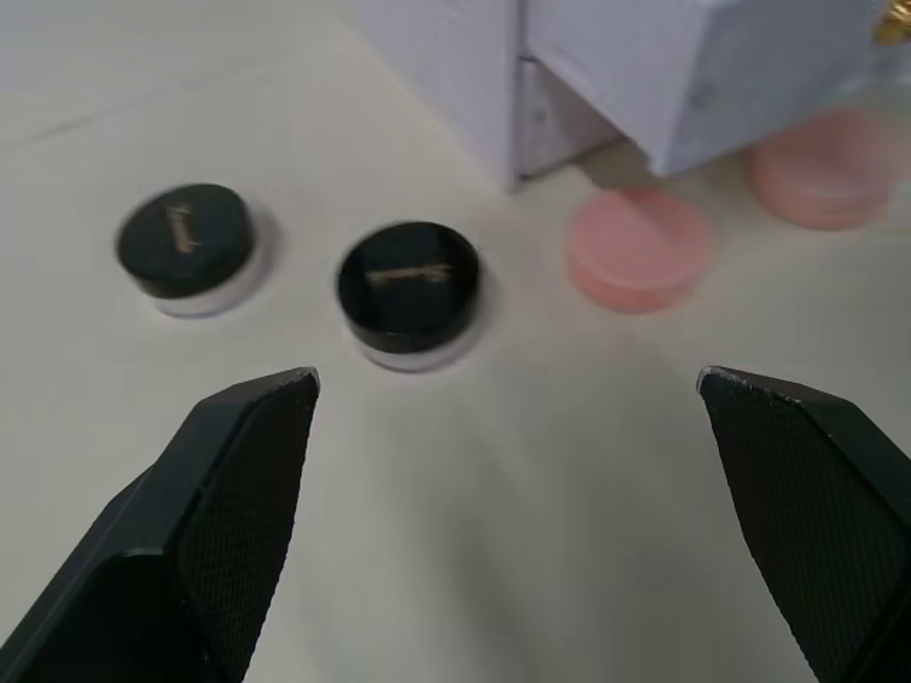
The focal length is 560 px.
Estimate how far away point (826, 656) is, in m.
0.066
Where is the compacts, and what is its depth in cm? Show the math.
Pixel: (410, 285)
Edges: (338, 288), (478, 288)
Size in pixels = 478 − 338 = 140 px
Physical size ≈ 5.1 cm
Depth = focal length × physical size ÷ size in pixels = 560 × 5.1 ÷ 140 = 20.4 cm
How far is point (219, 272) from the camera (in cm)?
21.6
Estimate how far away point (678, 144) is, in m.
0.149
